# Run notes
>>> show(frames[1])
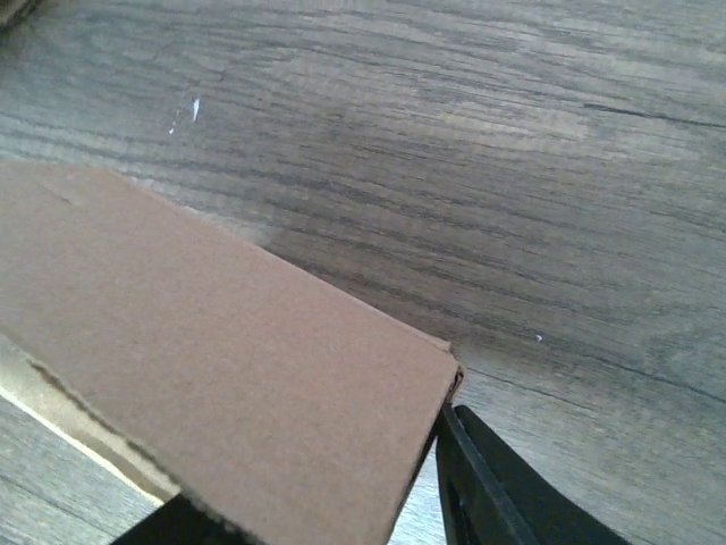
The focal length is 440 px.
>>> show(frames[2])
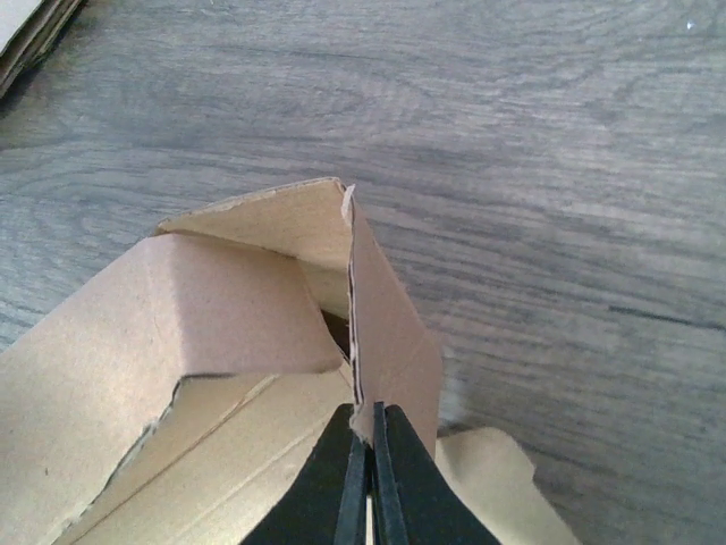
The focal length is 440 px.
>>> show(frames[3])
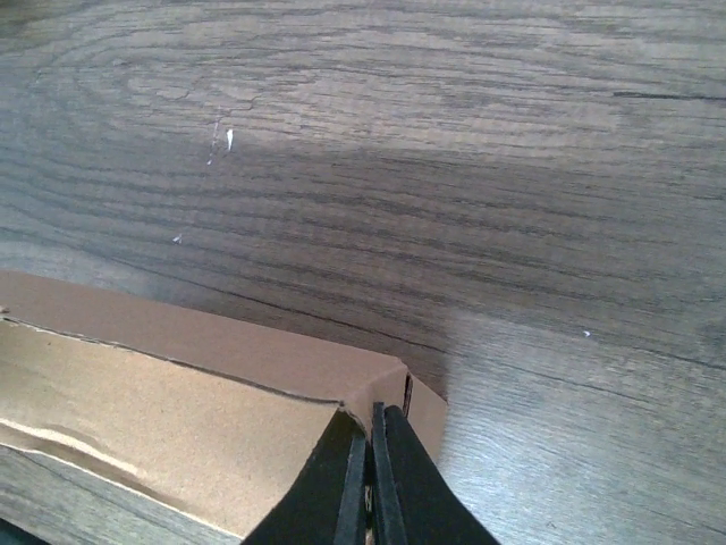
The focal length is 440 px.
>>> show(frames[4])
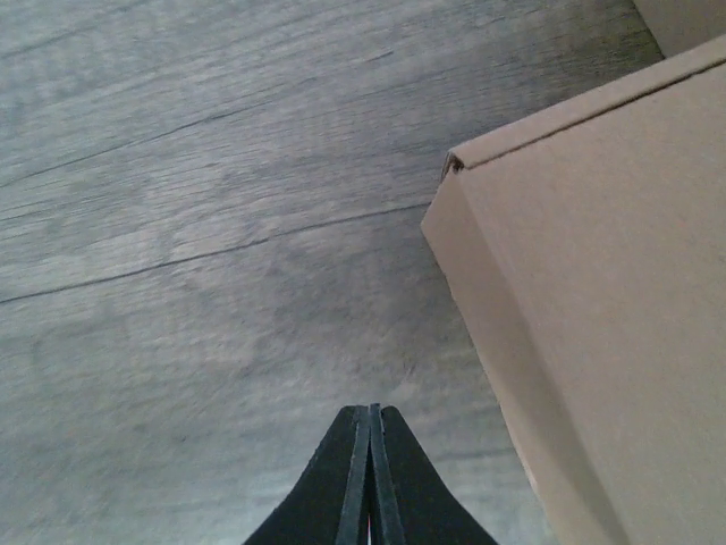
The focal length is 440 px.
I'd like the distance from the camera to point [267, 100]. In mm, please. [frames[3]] 238 millimetres
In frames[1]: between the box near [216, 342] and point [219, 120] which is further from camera Point [219, 120]
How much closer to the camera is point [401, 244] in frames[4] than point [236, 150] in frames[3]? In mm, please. 93 millimetres
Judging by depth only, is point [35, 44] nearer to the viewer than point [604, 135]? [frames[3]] No
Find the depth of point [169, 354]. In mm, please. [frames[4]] 152 millimetres
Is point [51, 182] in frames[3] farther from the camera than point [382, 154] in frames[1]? Yes
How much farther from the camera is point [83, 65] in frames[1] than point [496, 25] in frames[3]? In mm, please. 51 millimetres
